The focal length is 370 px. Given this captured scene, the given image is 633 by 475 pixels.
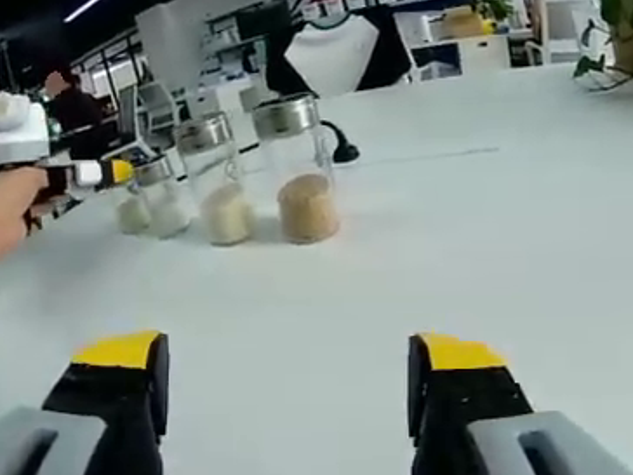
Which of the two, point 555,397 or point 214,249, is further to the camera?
point 214,249

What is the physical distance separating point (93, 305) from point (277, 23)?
3790mm

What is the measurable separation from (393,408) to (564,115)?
1.698 feet

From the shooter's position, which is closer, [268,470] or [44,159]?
[268,470]

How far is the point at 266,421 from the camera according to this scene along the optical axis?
0.575ft

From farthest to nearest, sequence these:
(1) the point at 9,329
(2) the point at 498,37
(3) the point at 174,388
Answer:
1. (2) the point at 498,37
2. (1) the point at 9,329
3. (3) the point at 174,388

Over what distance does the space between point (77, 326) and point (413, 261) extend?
11.49 inches

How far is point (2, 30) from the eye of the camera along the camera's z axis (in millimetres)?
1194

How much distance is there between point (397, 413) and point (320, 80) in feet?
3.677

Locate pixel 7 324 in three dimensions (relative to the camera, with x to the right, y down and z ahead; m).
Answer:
(-0.327, 0.115, 0.287)

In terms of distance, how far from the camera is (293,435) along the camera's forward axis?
165 millimetres

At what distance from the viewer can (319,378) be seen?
0.196 meters

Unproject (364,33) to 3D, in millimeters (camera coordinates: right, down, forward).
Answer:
(166, -645, 1042)

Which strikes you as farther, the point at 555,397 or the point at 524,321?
the point at 524,321

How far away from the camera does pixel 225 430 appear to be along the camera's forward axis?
173mm

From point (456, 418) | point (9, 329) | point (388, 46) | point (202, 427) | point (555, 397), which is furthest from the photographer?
point (388, 46)

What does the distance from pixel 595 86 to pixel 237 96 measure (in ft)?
11.329

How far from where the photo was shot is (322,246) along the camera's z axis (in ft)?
1.058

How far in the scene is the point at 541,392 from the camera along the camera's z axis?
5.69 inches

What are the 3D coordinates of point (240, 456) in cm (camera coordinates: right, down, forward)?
(-3.4, 11.2, 15.7)

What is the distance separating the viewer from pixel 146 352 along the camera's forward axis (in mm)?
90

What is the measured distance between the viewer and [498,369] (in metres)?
0.088
